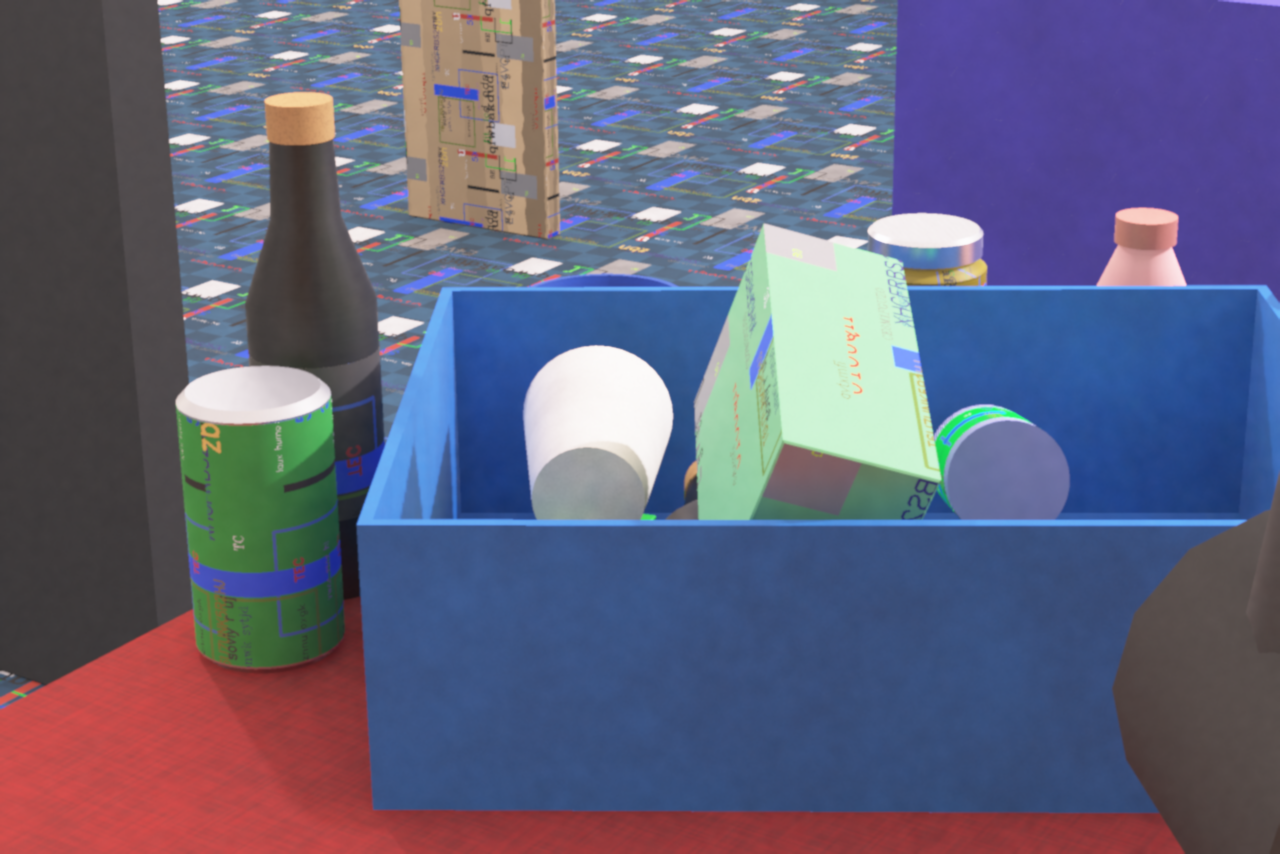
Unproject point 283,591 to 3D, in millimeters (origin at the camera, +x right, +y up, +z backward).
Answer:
(-153, -71, -1027)

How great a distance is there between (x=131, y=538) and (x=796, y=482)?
4.922 ft

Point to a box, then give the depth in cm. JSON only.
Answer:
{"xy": [815, 392], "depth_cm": 91.3}

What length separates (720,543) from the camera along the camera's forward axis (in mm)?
884

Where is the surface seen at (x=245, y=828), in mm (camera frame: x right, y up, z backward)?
(-152, -154, -916)

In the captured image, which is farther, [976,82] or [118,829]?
[976,82]

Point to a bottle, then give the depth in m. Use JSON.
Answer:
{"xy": [999, 466], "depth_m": 1.029}

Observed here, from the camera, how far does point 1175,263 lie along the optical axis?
1174 millimetres

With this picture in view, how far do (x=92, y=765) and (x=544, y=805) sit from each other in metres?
0.189

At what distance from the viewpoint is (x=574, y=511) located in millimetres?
1062

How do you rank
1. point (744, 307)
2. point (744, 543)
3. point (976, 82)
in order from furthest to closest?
1. point (976, 82)
2. point (744, 307)
3. point (744, 543)

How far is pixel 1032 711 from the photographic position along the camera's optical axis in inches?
35.62

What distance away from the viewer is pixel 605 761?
3.010 feet

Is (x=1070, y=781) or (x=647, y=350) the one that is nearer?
(x=1070, y=781)

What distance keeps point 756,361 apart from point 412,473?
15.9 cm

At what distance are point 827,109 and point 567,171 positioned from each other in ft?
2.314

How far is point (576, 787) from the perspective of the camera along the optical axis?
3.024 ft

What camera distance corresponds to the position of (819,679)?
903mm

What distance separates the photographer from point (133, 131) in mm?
2153
